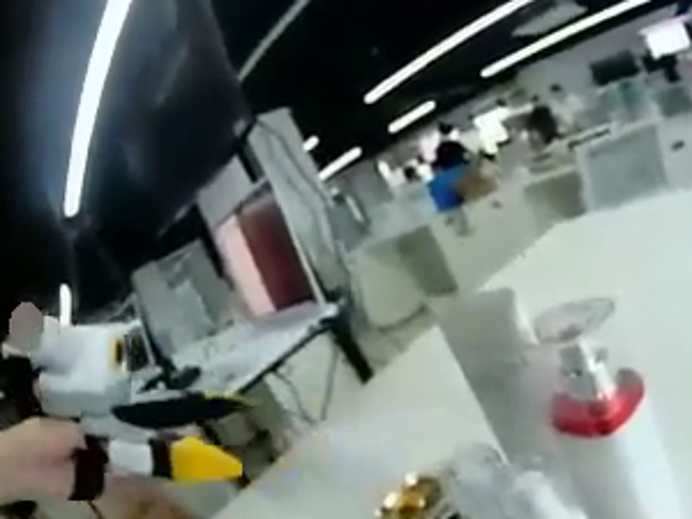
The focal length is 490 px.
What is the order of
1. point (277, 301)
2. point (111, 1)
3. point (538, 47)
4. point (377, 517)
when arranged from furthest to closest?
1. point (538, 47)
2. point (111, 1)
3. point (277, 301)
4. point (377, 517)

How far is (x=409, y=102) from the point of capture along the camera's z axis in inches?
205.78

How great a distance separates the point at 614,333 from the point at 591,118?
4.696m

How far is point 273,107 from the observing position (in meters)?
5.330

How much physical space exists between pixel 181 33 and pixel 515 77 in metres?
4.960

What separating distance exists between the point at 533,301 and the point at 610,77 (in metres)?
4.852

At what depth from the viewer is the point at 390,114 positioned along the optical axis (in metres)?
5.282

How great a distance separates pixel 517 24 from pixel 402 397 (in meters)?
5.227

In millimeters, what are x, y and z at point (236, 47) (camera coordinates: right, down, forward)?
(-1031, -1853, 3937)

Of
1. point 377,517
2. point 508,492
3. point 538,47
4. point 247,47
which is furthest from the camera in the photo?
point 538,47

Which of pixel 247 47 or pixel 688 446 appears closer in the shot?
pixel 688 446

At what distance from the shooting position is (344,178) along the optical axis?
17.900 ft

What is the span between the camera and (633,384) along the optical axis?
0.181 meters

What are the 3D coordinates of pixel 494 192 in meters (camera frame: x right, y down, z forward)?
(0.891, -0.420, 2.856)

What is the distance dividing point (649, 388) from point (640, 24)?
5.259 m

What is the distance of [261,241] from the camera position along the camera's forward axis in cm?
89.4

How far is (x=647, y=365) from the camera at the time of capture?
391 mm

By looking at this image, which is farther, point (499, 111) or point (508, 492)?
point (499, 111)

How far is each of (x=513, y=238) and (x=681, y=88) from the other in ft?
7.335

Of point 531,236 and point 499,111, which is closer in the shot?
point 531,236

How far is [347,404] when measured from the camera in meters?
0.740

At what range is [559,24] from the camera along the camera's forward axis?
4497 millimetres

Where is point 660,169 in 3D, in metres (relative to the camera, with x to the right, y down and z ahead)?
(1.295, -0.422, 1.725)
